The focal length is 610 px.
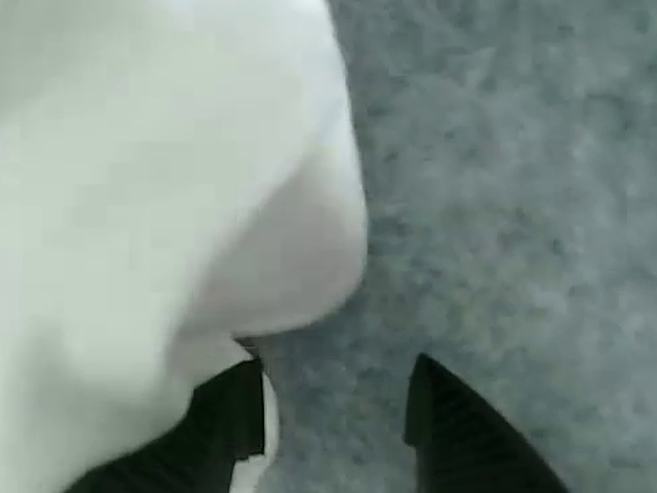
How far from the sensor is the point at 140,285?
138 millimetres

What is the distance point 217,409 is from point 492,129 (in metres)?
0.087

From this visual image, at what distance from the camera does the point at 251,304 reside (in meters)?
0.159

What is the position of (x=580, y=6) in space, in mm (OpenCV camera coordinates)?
(50, -48, 127)

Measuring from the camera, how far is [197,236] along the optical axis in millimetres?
140

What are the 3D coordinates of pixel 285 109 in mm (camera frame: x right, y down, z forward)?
(-10, -32, 142)

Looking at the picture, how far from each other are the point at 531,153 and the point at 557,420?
0.072 metres

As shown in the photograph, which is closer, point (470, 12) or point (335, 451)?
point (470, 12)

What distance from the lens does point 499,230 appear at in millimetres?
143

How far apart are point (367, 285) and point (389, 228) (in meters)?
0.015

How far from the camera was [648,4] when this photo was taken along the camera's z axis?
0.127 metres

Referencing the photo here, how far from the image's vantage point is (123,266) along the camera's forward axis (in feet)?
0.455

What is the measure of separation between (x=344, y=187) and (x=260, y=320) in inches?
1.76

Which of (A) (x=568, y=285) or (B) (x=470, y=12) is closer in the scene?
(B) (x=470, y=12)

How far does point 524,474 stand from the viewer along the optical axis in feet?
0.373

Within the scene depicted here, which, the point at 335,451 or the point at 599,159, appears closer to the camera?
the point at 599,159

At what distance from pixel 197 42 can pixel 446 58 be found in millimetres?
53

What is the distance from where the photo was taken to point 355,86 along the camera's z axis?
0.131m

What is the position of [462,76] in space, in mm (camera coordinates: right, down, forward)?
(28, -35, 131)

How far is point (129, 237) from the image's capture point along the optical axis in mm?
139

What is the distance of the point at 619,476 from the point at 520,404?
3.8 centimetres
